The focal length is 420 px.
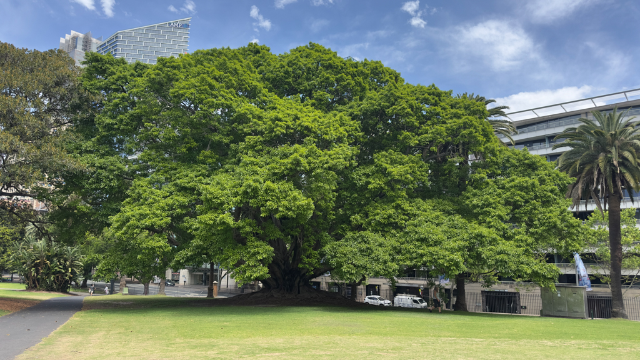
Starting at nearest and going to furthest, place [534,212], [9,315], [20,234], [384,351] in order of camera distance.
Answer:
[384,351], [9,315], [534,212], [20,234]

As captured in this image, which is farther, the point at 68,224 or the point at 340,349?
the point at 68,224

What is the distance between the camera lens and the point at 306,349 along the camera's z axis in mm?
8781

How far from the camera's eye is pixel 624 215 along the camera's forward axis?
36844mm

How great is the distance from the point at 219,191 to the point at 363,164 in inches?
389

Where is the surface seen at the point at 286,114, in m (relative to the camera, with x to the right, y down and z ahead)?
(-1.66, -3.25, 20.66)

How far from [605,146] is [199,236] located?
83.9 ft

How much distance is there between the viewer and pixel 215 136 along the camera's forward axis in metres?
21.6

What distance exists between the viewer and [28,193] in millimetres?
21391

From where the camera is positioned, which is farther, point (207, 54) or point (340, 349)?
point (207, 54)

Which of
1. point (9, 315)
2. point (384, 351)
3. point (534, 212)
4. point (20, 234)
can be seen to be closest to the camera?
point (384, 351)

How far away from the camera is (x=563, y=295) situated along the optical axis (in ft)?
74.8

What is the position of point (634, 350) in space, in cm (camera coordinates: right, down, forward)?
(684, 372, 903)

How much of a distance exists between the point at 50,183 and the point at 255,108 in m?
11.1

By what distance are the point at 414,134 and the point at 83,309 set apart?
19698mm

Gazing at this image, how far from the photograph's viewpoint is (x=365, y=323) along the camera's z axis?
14359mm

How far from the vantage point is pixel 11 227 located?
55688mm

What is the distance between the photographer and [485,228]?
66.1 feet

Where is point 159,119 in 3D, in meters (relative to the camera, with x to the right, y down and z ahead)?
(-8.52, -3.23, 21.98)

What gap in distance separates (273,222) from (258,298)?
777 cm

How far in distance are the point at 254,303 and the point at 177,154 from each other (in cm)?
980

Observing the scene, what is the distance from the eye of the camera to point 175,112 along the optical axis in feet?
69.5

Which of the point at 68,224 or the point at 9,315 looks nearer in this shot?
the point at 9,315
